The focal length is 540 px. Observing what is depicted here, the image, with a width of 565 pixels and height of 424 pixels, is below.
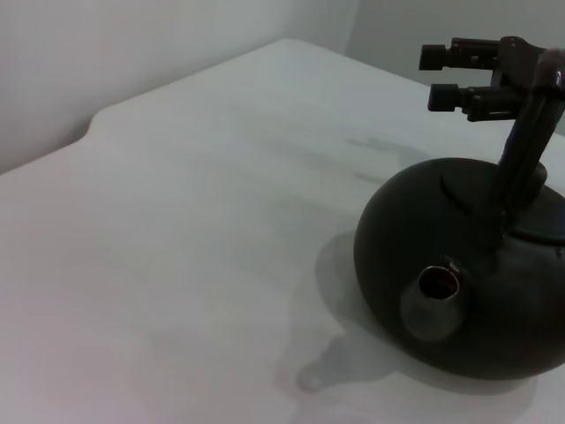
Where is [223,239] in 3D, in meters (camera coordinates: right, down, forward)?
(-0.034, 0.017, 0.348)

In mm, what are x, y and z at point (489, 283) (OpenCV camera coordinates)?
(97, 31, 246)

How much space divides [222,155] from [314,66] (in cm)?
27.0

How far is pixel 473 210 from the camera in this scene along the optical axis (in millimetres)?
258

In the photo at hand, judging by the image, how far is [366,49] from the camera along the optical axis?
0.895 meters

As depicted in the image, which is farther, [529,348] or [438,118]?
[438,118]

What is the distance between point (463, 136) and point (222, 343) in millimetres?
397

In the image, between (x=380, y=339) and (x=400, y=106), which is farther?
(x=400, y=106)

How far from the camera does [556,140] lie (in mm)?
621

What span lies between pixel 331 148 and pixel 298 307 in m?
0.214

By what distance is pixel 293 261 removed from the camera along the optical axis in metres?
0.344

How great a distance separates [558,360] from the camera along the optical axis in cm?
25.7

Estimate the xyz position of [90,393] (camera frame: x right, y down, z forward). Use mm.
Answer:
(-82, 79, 240)

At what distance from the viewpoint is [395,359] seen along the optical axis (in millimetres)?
292

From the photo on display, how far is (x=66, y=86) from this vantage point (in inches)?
15.94

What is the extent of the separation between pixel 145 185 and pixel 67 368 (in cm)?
16.0

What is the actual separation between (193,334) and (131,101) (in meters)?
0.271

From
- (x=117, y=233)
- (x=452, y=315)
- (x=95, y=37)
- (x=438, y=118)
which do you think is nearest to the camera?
(x=452, y=315)

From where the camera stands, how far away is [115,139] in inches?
16.63

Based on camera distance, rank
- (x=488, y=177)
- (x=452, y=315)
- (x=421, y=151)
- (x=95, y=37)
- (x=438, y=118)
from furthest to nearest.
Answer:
1. (x=438, y=118)
2. (x=421, y=151)
3. (x=95, y=37)
4. (x=488, y=177)
5. (x=452, y=315)

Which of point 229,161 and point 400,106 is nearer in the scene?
point 229,161

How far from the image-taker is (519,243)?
0.251 meters

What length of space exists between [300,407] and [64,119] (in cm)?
29.2
